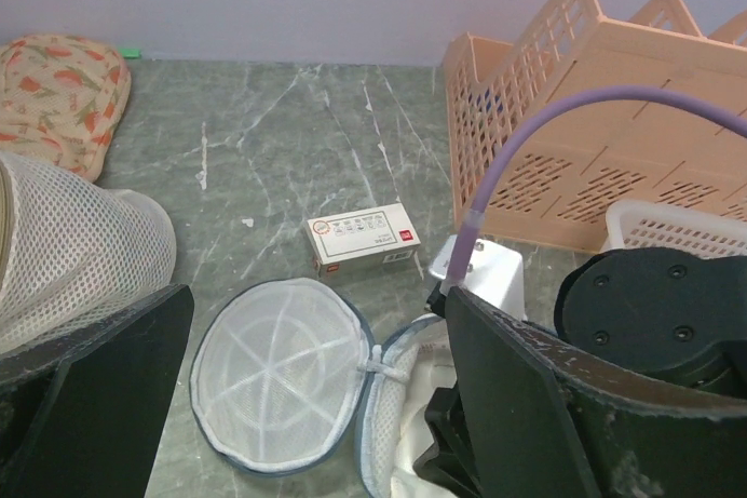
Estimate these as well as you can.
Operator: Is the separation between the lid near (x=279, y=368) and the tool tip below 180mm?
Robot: No
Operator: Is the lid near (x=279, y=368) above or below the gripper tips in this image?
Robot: Below
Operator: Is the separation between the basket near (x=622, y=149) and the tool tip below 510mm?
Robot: Yes
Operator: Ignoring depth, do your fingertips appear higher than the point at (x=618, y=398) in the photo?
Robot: Yes
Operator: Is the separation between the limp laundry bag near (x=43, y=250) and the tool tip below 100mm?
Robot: No
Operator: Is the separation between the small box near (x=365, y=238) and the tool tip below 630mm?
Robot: Yes
